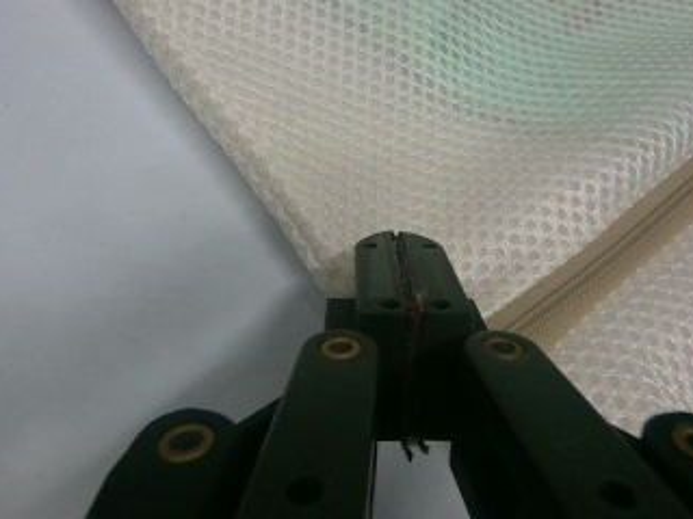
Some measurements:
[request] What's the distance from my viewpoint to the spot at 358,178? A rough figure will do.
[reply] 12 centimeters
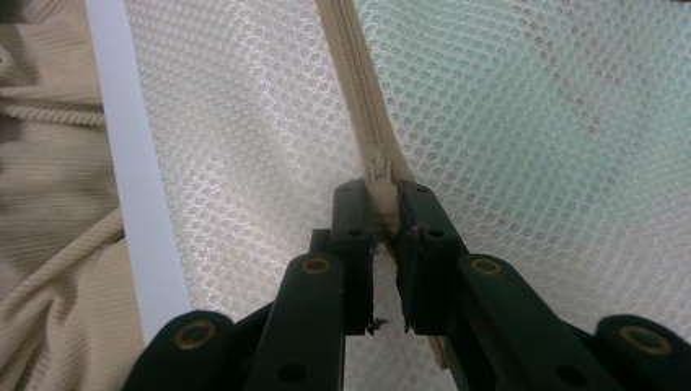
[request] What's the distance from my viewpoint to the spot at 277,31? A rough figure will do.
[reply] 14 centimeters
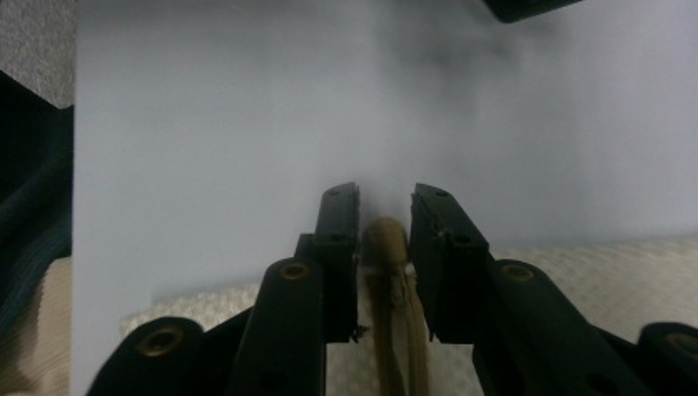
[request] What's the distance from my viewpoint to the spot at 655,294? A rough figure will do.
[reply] 11 centimeters
